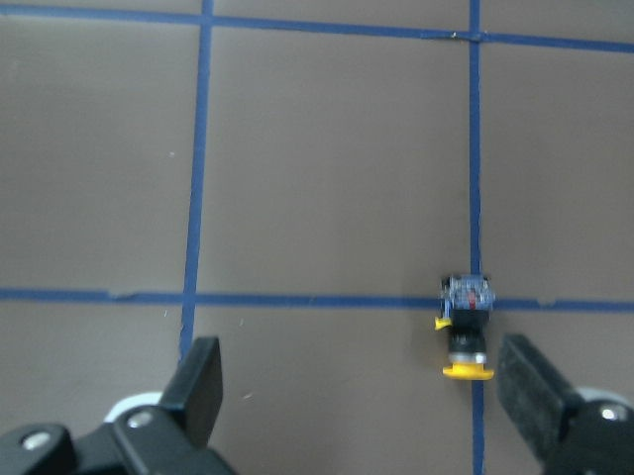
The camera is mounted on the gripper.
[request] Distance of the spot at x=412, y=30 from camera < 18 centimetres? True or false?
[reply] false
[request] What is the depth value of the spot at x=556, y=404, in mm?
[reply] about 107 millimetres
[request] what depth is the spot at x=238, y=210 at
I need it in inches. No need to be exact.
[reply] about 15 inches
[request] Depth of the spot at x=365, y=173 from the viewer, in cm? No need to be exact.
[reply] about 40 centimetres
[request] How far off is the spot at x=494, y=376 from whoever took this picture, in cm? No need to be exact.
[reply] about 39 centimetres
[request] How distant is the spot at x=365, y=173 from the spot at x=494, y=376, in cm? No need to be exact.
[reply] about 20 centimetres
